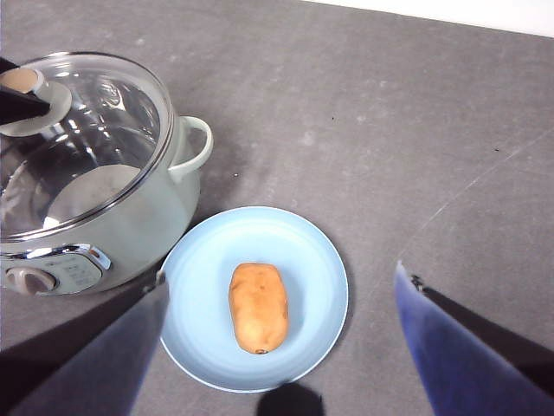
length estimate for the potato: 84 millimetres.
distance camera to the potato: 367 millimetres.
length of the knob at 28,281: 42 millimetres.
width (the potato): 52 millimetres.
